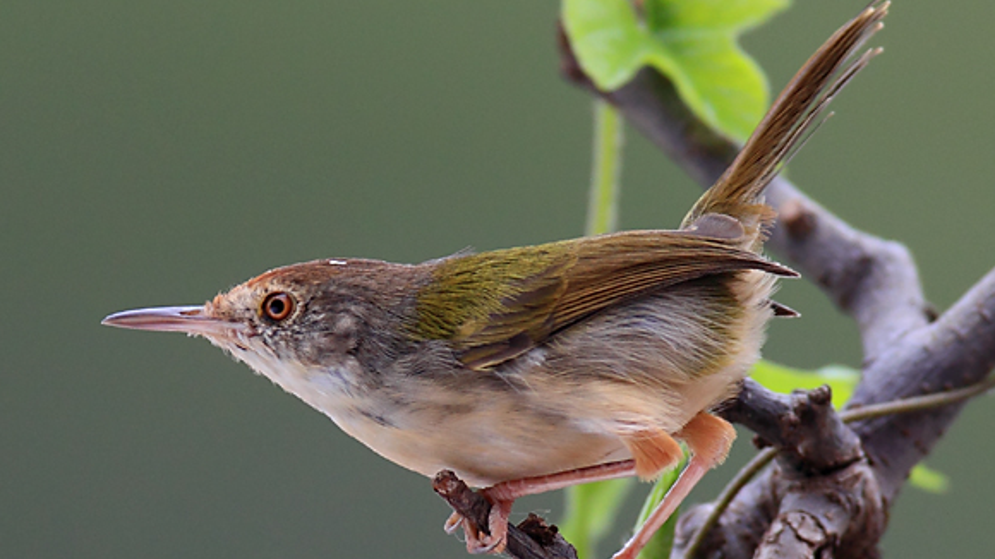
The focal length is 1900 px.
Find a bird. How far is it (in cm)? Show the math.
Position in the image: (542, 340)
Endpoints: (103, 319), (789, 271)
Span in pixels = √((789 - 103)² + (319 - 271)²) = 688 px
Real span ≈ 8.6 cm
Depth = focal length · real span / span in pixels = 1900 · 8.6 / 688 = 23.8 cm
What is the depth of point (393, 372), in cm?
23.4
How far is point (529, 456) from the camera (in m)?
0.229
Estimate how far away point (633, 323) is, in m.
0.237
